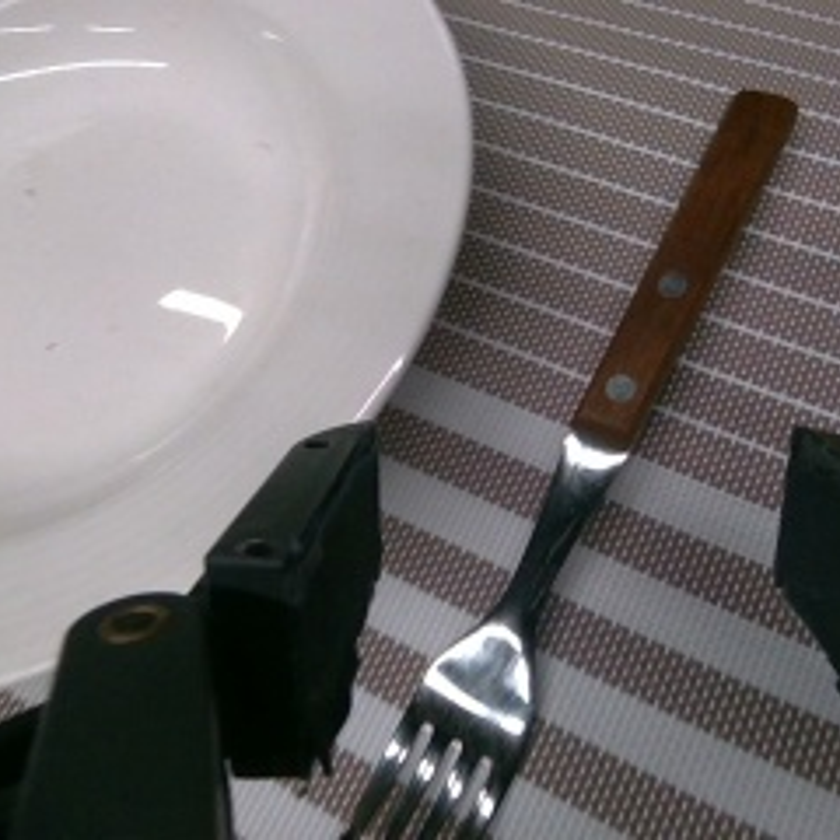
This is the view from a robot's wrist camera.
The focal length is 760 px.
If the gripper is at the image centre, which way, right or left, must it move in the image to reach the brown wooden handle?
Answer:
right
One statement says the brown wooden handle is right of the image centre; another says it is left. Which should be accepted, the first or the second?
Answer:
the first
